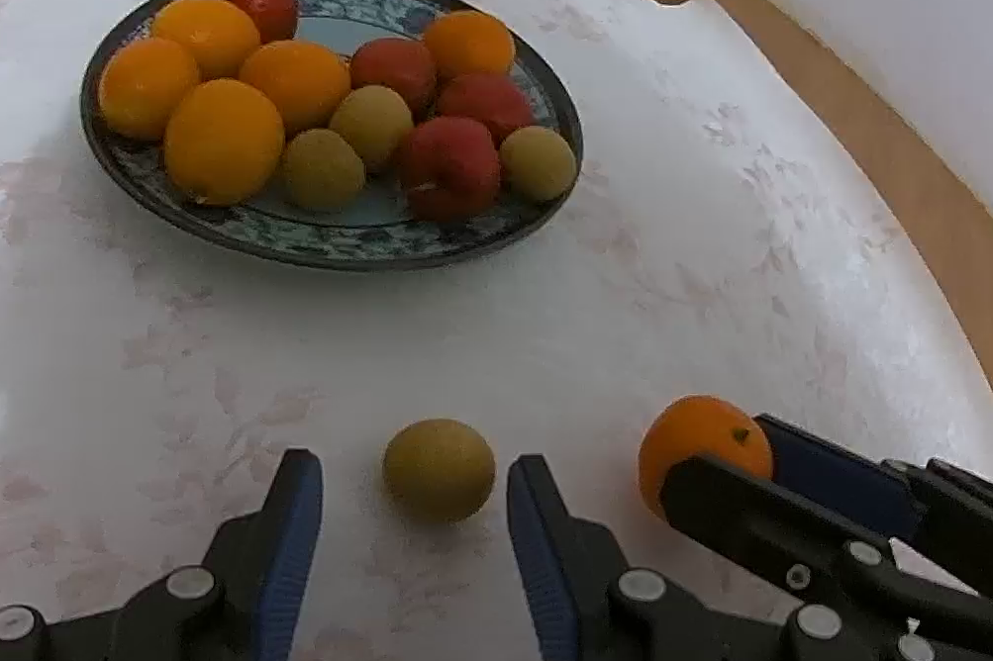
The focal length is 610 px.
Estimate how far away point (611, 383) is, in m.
0.170
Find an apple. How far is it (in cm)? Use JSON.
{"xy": [447, 165], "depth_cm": 16.1}
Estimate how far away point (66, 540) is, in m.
0.113
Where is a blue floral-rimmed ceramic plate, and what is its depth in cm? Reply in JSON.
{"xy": [348, 5], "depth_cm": 24.2}
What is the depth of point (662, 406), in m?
0.169
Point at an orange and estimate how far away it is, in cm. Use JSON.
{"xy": [223, 139], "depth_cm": 14.8}
